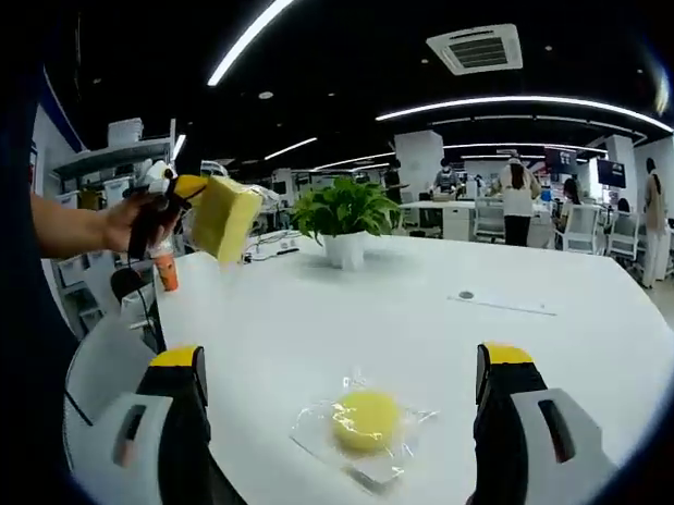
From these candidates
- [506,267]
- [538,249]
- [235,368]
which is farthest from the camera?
[538,249]

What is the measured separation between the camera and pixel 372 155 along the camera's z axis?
18.053 feet

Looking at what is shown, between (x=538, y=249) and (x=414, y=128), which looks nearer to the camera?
(x=538, y=249)

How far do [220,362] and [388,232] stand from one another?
27.78 inches

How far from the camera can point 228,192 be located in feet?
0.732

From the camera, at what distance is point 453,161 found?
5455 mm

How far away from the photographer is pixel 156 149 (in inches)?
60.87

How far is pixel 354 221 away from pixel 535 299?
608mm

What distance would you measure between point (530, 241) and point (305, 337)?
297.2 centimetres

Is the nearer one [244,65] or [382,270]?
[382,270]

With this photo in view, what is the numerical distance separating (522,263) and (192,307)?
3.670 ft

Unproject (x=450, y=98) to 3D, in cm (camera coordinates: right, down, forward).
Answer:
(195.9, -267.4, 296.2)

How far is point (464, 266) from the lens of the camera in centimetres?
69.8

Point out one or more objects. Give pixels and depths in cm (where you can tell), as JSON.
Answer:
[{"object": "orange bottle", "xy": [166, 273], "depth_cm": 71.8}, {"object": "small dark disc", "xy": [466, 295], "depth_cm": 50.8}, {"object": "potted green plant", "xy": [341, 214], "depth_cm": 70.0}, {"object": "round yellow silicone sample", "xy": [364, 418], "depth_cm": 20.3}, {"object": "thick yellow silicone block", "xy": [223, 214], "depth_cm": 22.3}, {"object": "white chair", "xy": [106, 367]}]

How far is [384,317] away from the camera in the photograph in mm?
484

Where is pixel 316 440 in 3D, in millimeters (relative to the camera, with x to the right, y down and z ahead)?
(-26, 230, 210)

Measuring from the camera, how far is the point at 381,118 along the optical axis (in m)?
3.987

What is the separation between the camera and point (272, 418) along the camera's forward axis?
9.62 inches
